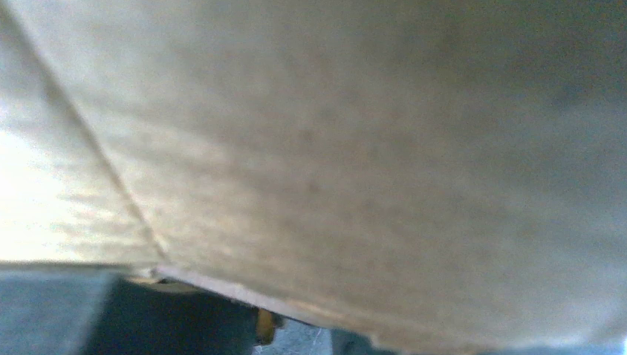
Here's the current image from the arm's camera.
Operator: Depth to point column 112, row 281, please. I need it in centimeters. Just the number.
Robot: 3.6
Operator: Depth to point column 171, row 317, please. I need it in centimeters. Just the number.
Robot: 5.0
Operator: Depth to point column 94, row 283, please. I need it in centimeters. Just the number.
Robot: 3.5
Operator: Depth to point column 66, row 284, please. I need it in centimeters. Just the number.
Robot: 3.4
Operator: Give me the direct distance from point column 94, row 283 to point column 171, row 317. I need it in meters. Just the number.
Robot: 0.019
